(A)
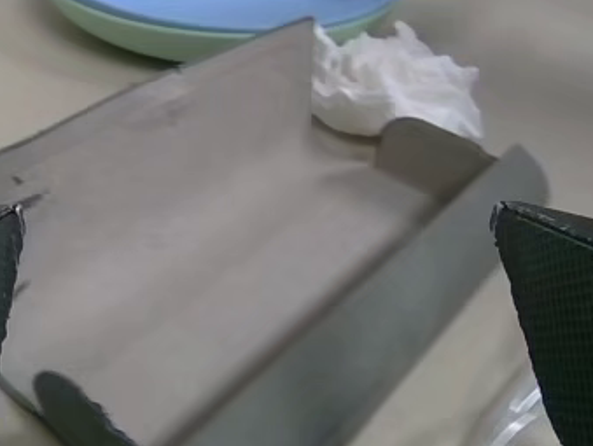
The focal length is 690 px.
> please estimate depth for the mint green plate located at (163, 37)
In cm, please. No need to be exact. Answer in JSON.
{"estimate_cm": 30}
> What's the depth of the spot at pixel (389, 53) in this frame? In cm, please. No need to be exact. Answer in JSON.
{"estimate_cm": 28}
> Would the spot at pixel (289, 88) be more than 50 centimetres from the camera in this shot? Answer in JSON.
{"estimate": false}
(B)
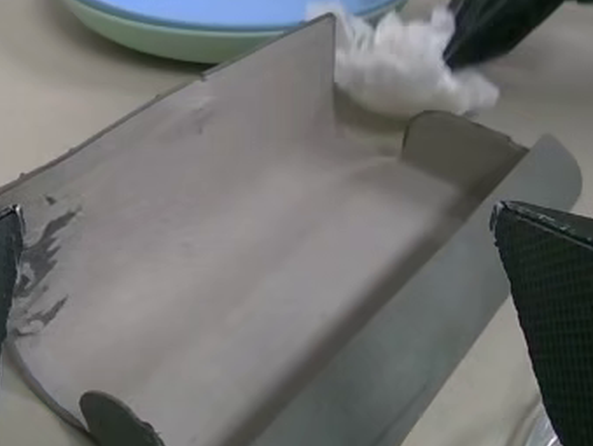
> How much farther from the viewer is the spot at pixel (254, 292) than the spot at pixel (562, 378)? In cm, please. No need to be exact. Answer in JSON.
{"estimate_cm": 11}
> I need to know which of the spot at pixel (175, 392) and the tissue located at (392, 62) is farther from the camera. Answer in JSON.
{"estimate": "tissue located at (392, 62)"}
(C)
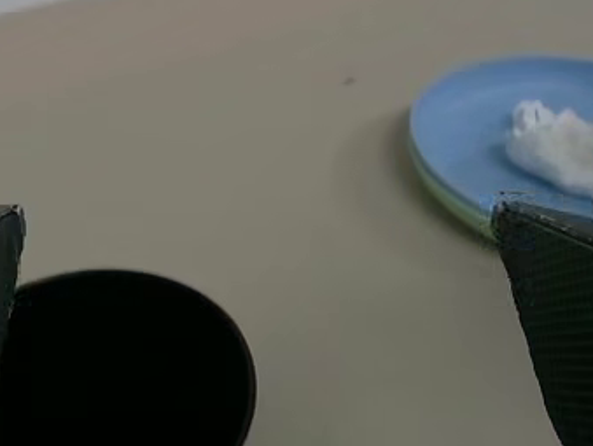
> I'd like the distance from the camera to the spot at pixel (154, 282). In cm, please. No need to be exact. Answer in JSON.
{"estimate_cm": 19}
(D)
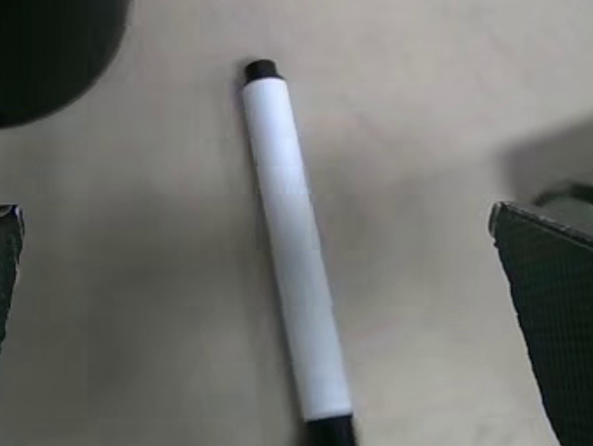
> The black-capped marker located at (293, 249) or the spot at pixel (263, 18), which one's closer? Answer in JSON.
{"estimate": "black-capped marker located at (293, 249)"}
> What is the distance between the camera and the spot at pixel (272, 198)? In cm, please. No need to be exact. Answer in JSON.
{"estimate_cm": 13}
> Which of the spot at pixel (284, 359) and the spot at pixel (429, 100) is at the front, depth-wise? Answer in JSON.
{"estimate": "spot at pixel (284, 359)"}
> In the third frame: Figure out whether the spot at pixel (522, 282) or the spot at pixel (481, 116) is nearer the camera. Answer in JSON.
{"estimate": "spot at pixel (522, 282)"}
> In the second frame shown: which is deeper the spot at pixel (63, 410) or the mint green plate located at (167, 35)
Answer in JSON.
{"estimate": "mint green plate located at (167, 35)"}
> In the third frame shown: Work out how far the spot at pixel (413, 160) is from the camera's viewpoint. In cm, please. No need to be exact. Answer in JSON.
{"estimate_cm": 40}
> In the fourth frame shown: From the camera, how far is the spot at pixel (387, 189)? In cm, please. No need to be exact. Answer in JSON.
{"estimate_cm": 14}
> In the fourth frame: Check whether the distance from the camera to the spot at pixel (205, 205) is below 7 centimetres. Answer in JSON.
{"estimate": false}
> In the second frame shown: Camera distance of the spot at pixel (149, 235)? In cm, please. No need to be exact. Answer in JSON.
{"estimate_cm": 20}
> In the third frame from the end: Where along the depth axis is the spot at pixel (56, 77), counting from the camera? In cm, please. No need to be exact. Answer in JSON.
{"estimate_cm": 30}
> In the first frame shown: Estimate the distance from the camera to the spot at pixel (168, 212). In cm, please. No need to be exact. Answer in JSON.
{"estimate_cm": 22}
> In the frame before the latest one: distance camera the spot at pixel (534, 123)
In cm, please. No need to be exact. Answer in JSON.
{"estimate_cm": 42}
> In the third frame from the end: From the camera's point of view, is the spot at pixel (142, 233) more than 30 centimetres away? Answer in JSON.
{"estimate": false}
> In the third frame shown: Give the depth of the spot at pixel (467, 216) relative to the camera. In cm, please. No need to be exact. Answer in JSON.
{"estimate_cm": 37}
